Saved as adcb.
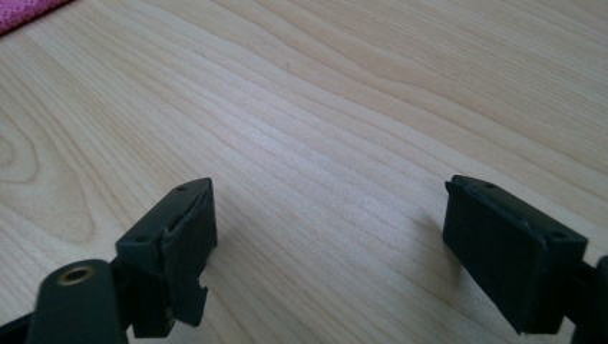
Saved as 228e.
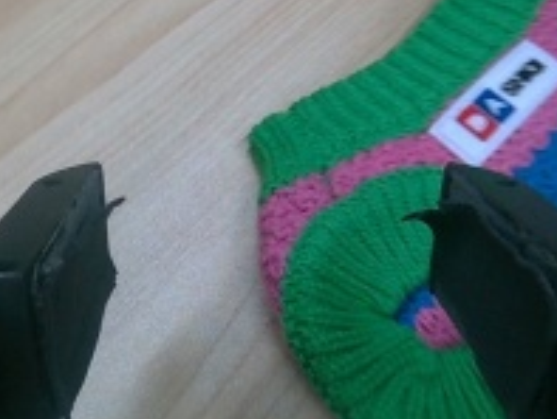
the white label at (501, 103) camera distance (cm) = 15.1
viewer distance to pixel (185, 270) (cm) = 13.6
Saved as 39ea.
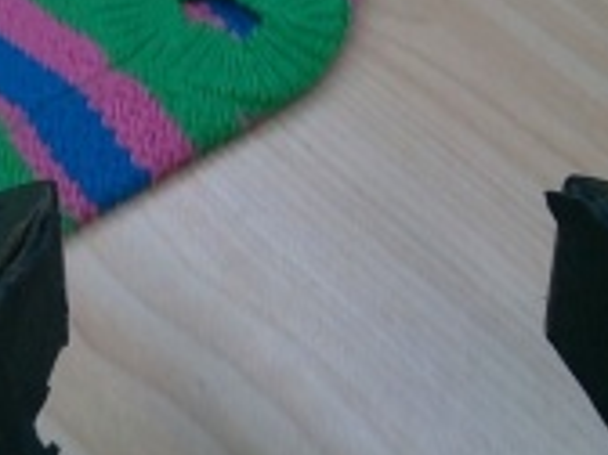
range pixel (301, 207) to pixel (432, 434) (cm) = 5.9
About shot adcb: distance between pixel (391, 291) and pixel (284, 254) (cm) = 3.5
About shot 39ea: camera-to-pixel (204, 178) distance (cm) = 18.9
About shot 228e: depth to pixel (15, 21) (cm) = 16.6
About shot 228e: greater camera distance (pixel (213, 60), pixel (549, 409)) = pixel (213, 60)
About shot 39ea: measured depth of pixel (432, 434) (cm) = 16.5
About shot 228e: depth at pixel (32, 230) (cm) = 8.1
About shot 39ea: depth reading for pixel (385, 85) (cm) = 21.0
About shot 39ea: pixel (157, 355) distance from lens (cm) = 16.6
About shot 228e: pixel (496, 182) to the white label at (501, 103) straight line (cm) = 6.6
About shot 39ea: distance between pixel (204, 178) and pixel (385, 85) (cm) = 5.7
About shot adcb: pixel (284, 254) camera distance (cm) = 10.1
